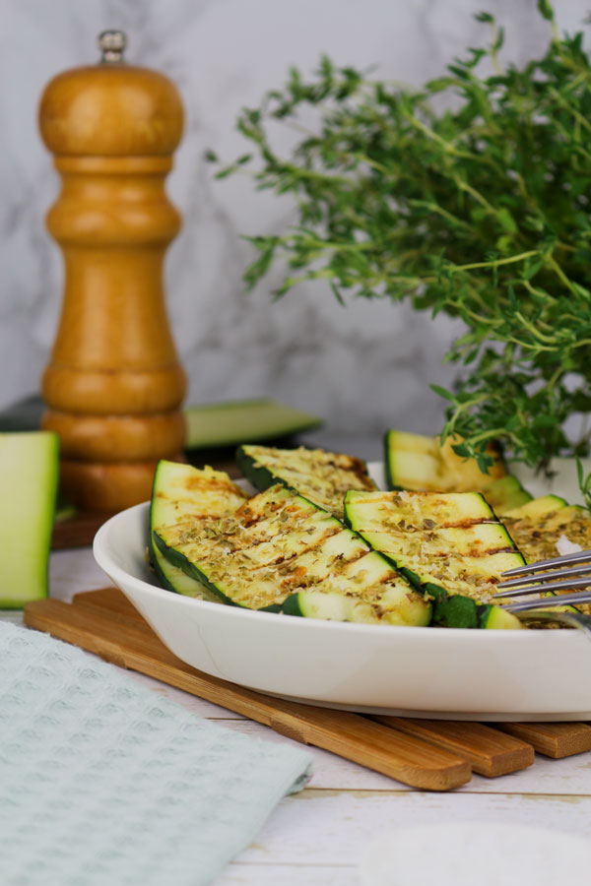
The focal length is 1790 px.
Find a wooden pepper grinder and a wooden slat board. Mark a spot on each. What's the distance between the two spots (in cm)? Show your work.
Wooden pepper grinder: at (114, 279), depth ≈ 80.3 cm
Wooden slat board: at (249, 704), depth ≈ 59.1 cm
Difference in the image plane ≈ 17.3 cm
Depth difference = 80.3 - 59.1 = 21.2 cm
Total distance = sqrt(difference in the image plane^2 + depth difference^2) = sqrt(17.3^2 + 21.2^2) = 27.4 cm
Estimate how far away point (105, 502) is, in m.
0.814
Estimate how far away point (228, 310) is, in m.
1.052
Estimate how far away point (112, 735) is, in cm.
55.5
